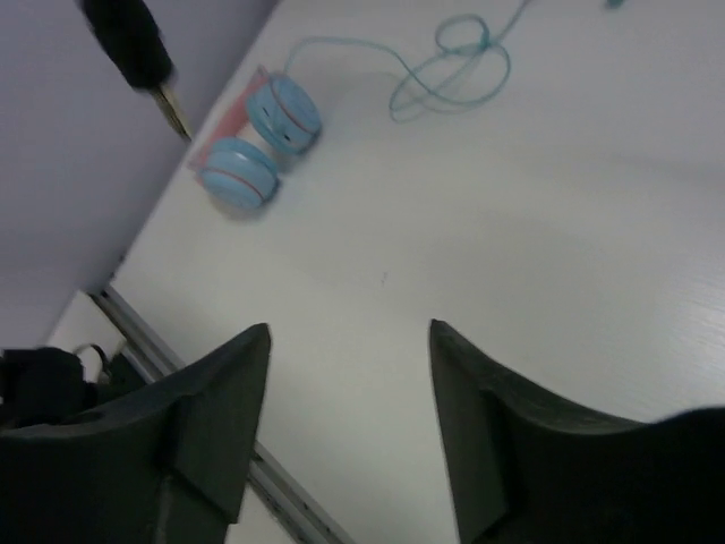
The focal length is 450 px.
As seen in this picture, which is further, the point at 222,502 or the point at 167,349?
the point at 167,349

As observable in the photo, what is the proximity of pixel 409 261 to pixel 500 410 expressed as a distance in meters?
0.315

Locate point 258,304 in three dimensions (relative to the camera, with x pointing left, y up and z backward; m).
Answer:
(0.111, -0.030, -0.470)

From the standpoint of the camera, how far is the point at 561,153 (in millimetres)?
348

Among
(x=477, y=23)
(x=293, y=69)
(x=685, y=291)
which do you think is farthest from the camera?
(x=293, y=69)

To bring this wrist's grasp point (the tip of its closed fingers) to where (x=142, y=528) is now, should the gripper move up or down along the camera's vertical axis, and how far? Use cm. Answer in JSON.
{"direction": "down", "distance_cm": 1.9}

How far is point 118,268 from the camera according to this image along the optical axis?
0.713m

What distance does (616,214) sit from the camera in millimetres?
309

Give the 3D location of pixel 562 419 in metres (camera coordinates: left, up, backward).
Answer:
(-0.031, -0.023, -0.069)

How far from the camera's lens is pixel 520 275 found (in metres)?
0.331

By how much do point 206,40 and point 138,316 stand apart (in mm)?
439

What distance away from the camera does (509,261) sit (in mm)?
340

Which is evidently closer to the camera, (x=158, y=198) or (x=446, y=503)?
(x=446, y=503)

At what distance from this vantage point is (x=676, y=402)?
254mm

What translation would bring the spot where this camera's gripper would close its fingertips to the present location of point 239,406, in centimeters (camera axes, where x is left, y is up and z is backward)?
(2.6, -1.3, 3.9)

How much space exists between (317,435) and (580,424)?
13.28 inches

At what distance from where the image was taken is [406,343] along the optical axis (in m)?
0.361

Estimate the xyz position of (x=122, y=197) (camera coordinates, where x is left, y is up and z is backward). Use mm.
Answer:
(373, 120, -685)

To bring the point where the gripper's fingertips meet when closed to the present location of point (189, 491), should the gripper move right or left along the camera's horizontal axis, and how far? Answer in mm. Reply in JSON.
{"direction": "left", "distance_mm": 27}

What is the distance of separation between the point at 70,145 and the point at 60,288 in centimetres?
21.3

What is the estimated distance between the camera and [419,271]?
1.242 feet

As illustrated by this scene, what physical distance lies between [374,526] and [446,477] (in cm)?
6.7

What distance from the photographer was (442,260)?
1.218 feet

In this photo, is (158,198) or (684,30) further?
(158,198)

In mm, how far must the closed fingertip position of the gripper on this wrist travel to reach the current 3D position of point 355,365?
238

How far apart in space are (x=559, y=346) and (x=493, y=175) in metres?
0.153

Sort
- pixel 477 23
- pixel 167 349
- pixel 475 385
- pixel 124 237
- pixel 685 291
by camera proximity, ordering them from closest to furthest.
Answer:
1. pixel 475 385
2. pixel 685 291
3. pixel 477 23
4. pixel 167 349
5. pixel 124 237
